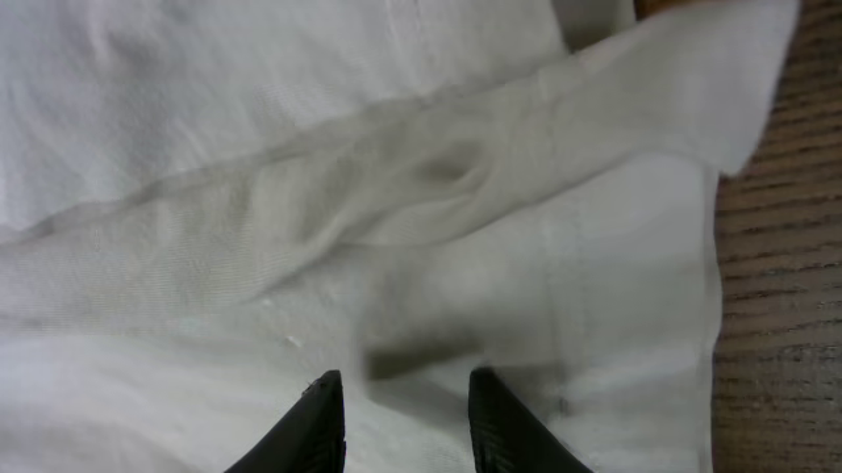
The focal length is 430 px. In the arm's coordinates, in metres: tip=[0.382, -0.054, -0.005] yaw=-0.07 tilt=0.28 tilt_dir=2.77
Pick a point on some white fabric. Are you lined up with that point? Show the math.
White fabric: at (487, 234)
Where the gripper would land: (422, 376)
Error right in the image ≈ 0.013 m
Error up in the image ≈ 0.037 m
Image right, in the arm's axes = (cos(yaw), sin(yaw)) = (cos(-0.07), sin(-0.07)) = (0.998, -0.070)
Image up, in the arm's axes = (-sin(yaw), cos(yaw)) = (0.070, 0.998)
Move = error right * image right + error up * image up = 0.013 * (0.998, -0.070) + 0.037 * (0.070, 0.998) = (0.016, 0.036) m
Target = tip + move = (0.382, -0.054) + (0.016, 0.036) = (0.398, -0.018) m
Length of the move = sqrt(0.016^2 + 0.036^2) = 0.039 m
Lined up (within 0.02 m)? 0.039 >= 0.02, so no
